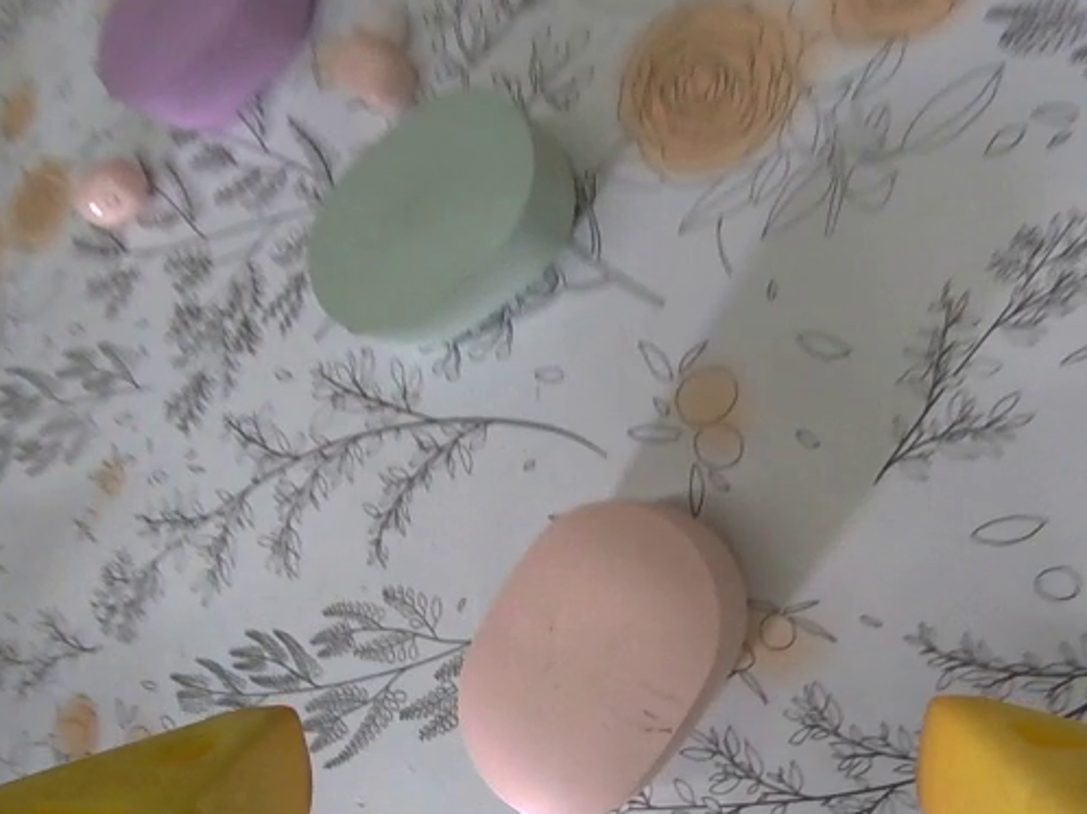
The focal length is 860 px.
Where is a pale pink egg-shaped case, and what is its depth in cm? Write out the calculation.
Location: (605, 647)
Endpoints: (500, 795), (693, 520)
Size in pixels = √((693 - 500)² + (795 - 520)²) = 336 px
Real size ≈ 6.0 cm
Distance from the camera = focal length · real size / size in pixels = 860 · 6.0 / 336 = 15.4 cm
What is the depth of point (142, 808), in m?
0.069
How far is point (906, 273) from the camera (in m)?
0.154
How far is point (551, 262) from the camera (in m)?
0.186
